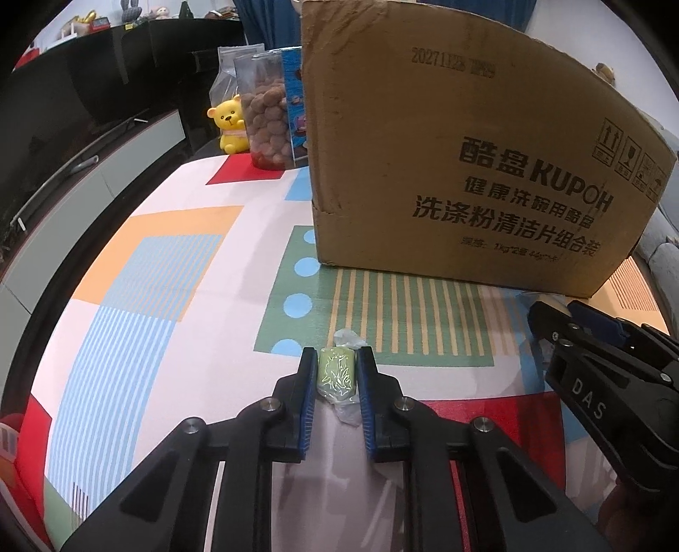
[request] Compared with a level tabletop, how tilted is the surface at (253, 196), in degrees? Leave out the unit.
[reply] 0
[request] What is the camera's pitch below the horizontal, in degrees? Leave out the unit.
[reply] 49
